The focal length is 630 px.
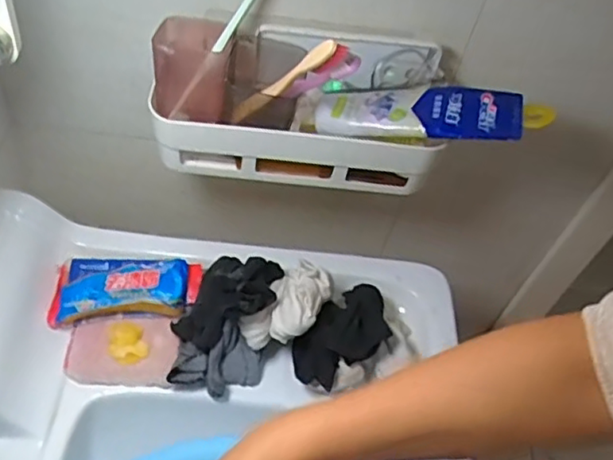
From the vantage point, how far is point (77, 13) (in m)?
0.549

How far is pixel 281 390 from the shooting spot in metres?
0.615

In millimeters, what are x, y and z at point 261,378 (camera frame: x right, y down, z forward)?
(-45, 144, 614)

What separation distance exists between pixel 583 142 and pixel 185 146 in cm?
41.2

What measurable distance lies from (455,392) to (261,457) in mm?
120

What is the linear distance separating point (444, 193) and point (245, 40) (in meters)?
0.320

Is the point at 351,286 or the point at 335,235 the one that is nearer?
the point at 351,286

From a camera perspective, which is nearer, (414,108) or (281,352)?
(414,108)

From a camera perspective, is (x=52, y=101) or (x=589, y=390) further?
(x=52, y=101)

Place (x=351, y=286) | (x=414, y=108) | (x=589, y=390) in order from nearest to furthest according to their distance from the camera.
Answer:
(x=589, y=390) → (x=414, y=108) → (x=351, y=286)

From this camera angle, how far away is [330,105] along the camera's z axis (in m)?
0.536

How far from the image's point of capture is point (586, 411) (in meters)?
0.374

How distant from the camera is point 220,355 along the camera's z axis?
588 millimetres

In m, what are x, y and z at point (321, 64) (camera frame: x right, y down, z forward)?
(0.010, -0.114, 0.436)

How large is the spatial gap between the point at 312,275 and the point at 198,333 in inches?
4.74

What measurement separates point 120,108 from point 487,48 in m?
0.365

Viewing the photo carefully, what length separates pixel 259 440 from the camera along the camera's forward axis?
382mm

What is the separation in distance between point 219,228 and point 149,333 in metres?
0.224

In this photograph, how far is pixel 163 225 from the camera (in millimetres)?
784

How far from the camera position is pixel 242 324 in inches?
23.18

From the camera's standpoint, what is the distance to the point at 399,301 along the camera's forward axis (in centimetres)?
66.4

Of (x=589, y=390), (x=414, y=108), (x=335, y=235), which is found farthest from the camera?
(x=335, y=235)

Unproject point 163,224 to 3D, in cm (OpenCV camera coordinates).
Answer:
(-18.0, -0.7, 78.1)
